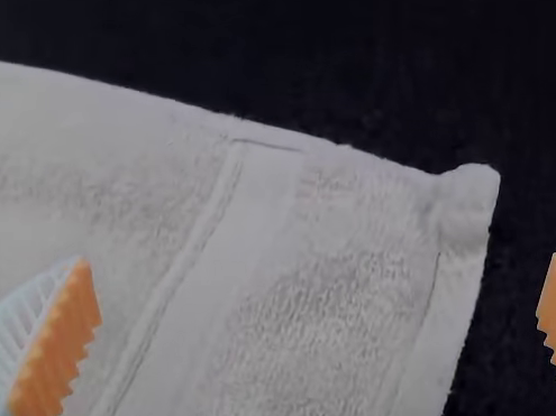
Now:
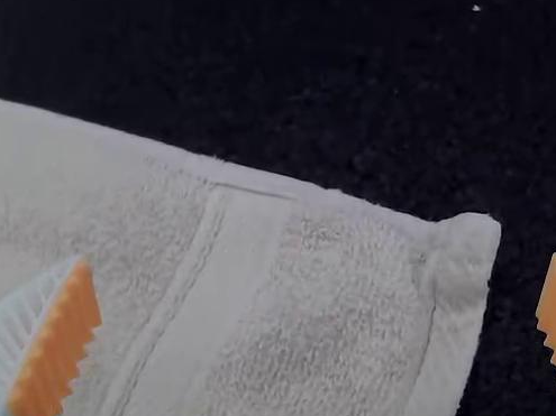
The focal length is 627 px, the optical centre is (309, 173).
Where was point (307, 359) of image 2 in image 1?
[322, 299]
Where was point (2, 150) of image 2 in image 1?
[23, 111]
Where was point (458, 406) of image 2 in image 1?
[463, 346]
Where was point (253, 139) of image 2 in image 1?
[269, 99]
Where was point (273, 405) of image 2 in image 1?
[289, 344]
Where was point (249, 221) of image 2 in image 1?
[267, 173]
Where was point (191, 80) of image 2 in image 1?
[209, 45]
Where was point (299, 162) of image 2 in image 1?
[312, 120]
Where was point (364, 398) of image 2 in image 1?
[375, 337]
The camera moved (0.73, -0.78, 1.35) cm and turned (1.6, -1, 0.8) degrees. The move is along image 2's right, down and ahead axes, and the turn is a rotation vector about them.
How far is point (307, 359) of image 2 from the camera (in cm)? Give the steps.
In image 1: (322, 299)
Lens distortion: too large to triangulate
Depth ≈ 15.0 cm
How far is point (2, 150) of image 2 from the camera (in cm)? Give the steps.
In image 1: (23, 111)
Lens distortion: too large to triangulate
Depth ≈ 20.9 cm
